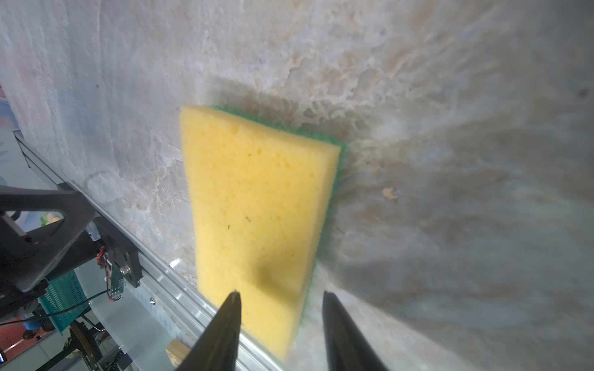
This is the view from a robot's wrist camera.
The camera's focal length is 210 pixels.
Along the camera's viewing axis, the point at (116, 67) is 5.7 in out.
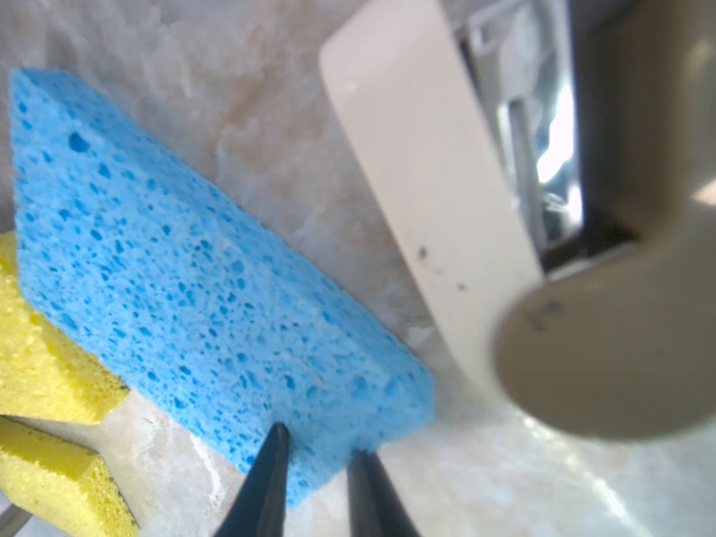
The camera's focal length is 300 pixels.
Along the camera's viewing axis, the point at (51, 512) is 7.1 in out.
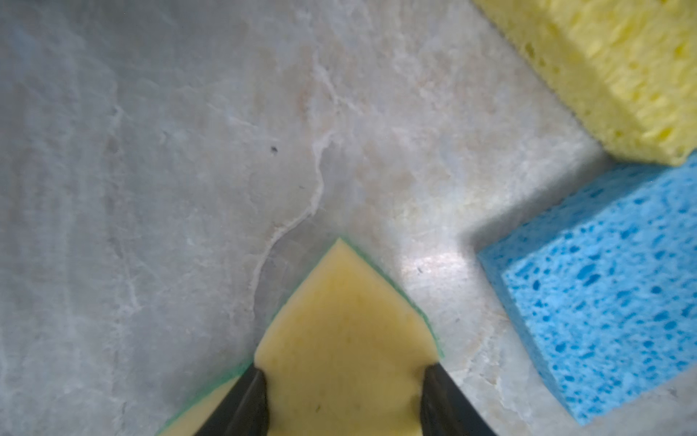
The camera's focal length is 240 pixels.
Along the camera's viewing axis, the point at (458, 204) is 3.5 in out.
